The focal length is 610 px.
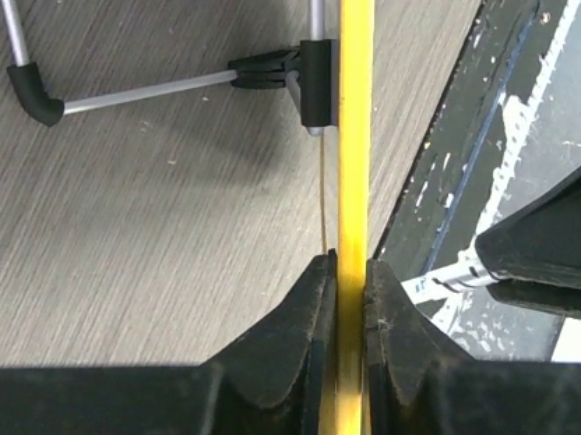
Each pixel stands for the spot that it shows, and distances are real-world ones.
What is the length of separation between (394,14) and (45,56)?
0.693 ft

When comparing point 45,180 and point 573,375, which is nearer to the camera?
point 573,375

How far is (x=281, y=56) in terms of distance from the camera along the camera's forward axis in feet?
1.01

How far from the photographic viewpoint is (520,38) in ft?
1.53

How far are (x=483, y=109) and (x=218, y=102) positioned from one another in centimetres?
24.7

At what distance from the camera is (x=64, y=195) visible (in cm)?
26.7

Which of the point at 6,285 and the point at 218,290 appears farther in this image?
the point at 218,290

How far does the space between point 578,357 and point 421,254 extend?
1.316ft

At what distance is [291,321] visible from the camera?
0.10 meters

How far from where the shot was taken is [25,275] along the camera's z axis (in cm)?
26.6

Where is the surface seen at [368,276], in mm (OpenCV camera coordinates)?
(16, 12, 124)

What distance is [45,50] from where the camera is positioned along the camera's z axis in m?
0.24

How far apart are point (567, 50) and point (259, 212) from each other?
0.36 metres

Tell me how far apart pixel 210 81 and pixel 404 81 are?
0.488 feet

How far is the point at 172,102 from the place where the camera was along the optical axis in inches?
11.30

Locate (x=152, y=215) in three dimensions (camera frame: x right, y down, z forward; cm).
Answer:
(-6.5, -0.1, 29.7)

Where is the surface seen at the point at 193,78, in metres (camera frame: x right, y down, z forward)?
(-0.045, -0.066, 0.290)

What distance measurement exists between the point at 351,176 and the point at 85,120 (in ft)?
0.59

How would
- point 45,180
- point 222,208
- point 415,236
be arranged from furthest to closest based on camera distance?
point 415,236 > point 222,208 > point 45,180

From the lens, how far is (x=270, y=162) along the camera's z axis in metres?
0.34

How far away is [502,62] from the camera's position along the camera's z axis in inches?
18.01

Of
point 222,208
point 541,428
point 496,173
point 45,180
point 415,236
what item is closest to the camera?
point 541,428

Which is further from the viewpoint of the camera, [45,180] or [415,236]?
[415,236]
